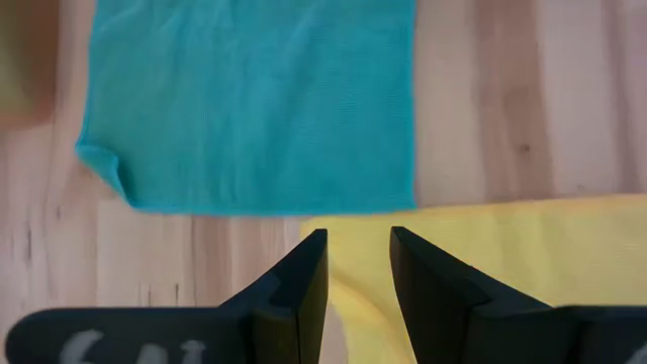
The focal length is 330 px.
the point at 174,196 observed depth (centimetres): 26.5
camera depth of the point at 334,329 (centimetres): 22.8
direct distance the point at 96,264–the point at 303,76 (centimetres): 24.0
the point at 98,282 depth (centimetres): 28.1
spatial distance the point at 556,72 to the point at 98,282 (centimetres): 38.3
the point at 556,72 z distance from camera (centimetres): 20.2
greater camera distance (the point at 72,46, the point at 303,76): point at 72,46
